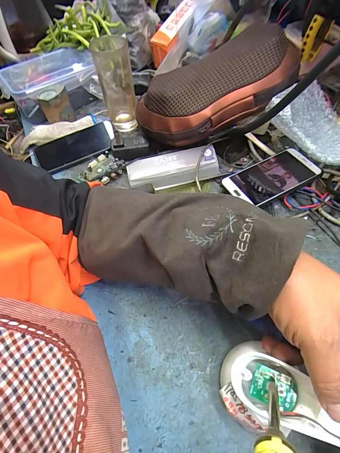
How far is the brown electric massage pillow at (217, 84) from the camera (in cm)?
42.4
